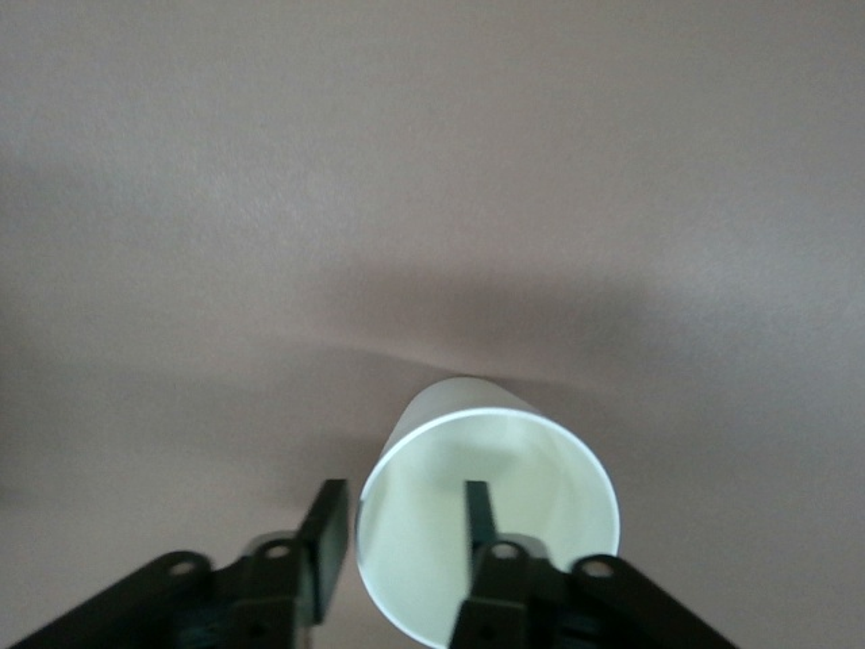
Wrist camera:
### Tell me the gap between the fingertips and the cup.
0.07 m.

